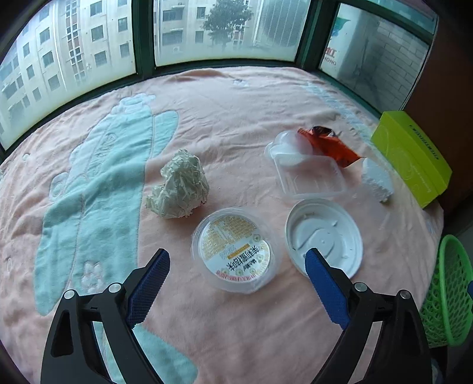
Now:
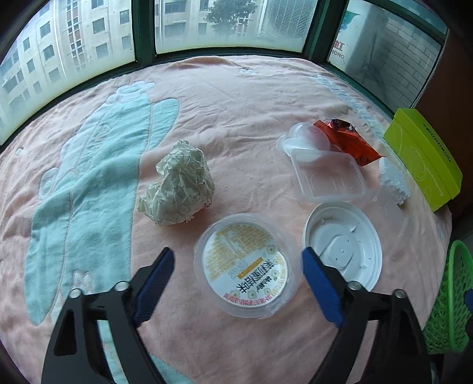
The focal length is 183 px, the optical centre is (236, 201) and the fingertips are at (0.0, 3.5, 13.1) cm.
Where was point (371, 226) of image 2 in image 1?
[351, 220]
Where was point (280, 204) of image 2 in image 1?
[266, 202]
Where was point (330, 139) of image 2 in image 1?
[313, 144]
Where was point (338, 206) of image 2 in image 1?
[319, 203]
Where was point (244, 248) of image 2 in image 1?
[233, 235]
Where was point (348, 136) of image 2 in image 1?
[329, 141]
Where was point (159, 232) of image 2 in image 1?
[162, 225]
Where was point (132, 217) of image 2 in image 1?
[139, 214]
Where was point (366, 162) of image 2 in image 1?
[347, 164]
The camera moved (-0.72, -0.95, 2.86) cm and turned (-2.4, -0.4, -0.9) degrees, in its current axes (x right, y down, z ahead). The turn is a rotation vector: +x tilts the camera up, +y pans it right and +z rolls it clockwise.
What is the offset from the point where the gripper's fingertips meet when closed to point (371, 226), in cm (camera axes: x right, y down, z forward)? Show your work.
In image 1: (351, 220)
Lens distortion: too large to triangulate
Depth by eye ≈ 15.0 cm
Right of the camera ≈ 14.1 cm
Down from the camera ≈ 2.6 cm
From the fingertips = (right, down, depth) - fingertips = (14.1, 2.6, 15.0) - (0.0, 3.5, 13.1) = (14.1, -0.9, 1.9) cm
Would closing now pinch that exact spot? no
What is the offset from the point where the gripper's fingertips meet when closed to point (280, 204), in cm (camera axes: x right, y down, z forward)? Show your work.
In image 1: (266, 202)
Lens distortion: small
Corrected for the turn = (266, 202) rotated by (2.4, 0.4, 0.9) degrees = (267, 195)
Parallax in x = 267 - 280 = -13 px
Pixels from centre = 267 - 236 = 31 px
Depth = (focal length * move right - pixels from centre * move ahead) / parallax = (183 * (-0.72) - 31 * 2.86) / (-13) = (-131.76 - 88.66) / (-13) = -220.42 / (-13) = 17.0 cm
Right of the camera = (x - centre x) * depth / focal length = (280 - 236) * 17.0 / 183 = 4.1 cm
Down from the camera = (y - centre y) * depth / focal length = (204 - 201) * 17.0 / 183 = 0.3 cm
From the fingertips = (right, down, depth) - fingertips = (4.1, 0.3, 17.0) - (0.0, 3.5, 13.1) = (4.1, -3.2, 3.9) cm
Would closing now pinch that exact spot? no
